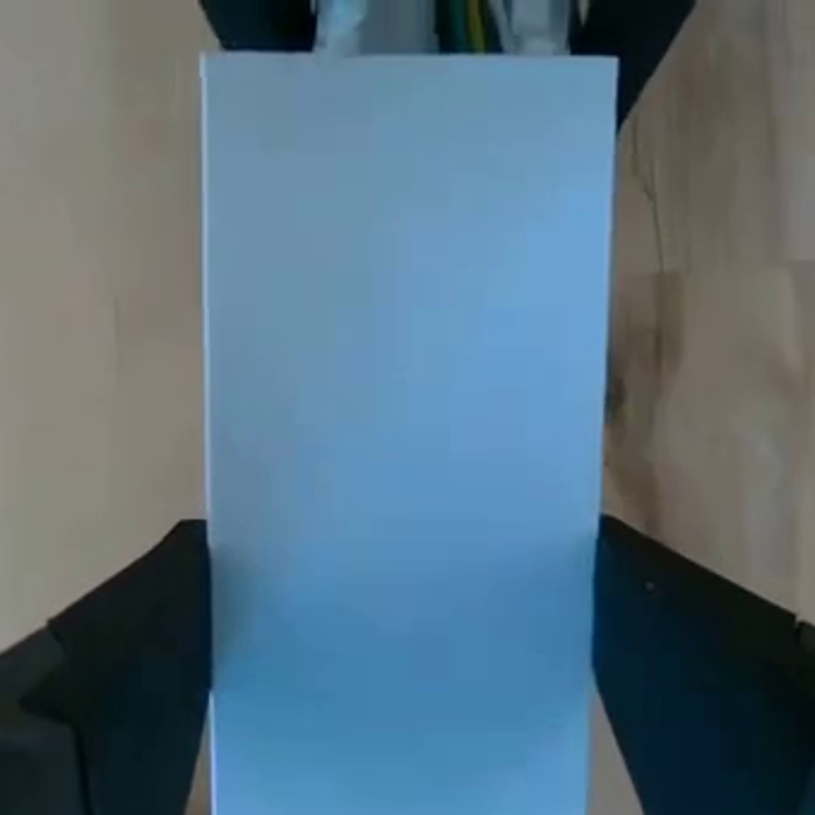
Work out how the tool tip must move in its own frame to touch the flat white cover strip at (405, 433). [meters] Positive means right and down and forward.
[-0.002, -0.023, -0.010]
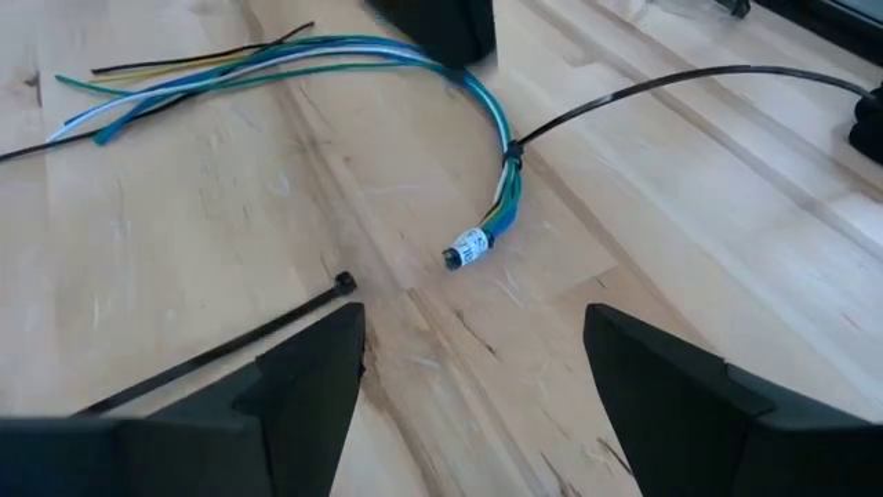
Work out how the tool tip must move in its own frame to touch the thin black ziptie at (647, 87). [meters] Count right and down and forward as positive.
[+0.128, -0.050, +0.219]
